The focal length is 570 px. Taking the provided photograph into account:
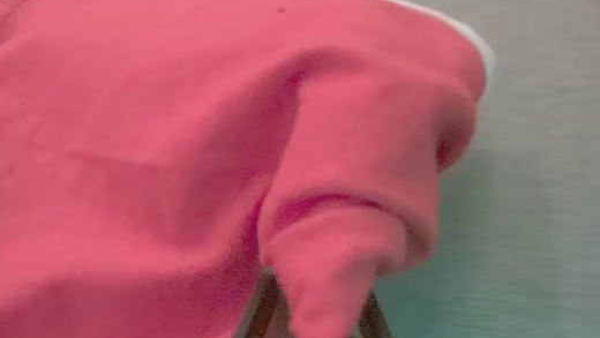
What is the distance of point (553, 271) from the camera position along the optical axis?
0.14 m

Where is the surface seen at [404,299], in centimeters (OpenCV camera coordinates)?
(2.7, 3.3, 14.3)

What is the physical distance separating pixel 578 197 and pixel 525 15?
0.264 feet

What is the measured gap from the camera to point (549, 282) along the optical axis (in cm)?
14.0

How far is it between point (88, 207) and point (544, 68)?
0.15 m

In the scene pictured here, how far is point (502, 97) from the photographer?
18.0cm

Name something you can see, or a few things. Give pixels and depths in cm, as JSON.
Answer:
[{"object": "red garment", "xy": [51, 180], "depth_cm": 11.7}]

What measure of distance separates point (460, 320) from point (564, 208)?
0.04m

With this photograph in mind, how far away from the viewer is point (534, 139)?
0.552ft

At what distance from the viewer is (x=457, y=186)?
0.16 meters

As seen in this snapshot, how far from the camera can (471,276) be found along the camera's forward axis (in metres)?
0.14

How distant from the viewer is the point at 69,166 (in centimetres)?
11.9

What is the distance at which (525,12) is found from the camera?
0.678 feet

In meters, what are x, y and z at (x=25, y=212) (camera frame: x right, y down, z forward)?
(-0.055, 0.009, 0.114)
